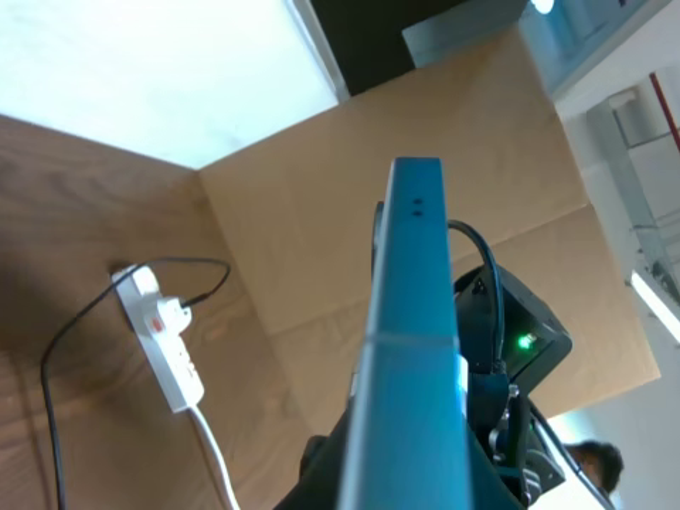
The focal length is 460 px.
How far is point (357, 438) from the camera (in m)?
0.062
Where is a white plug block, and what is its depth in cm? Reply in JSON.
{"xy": [159, 316], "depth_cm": 59.0}
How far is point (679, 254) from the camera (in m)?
3.172
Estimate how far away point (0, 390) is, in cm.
40.0
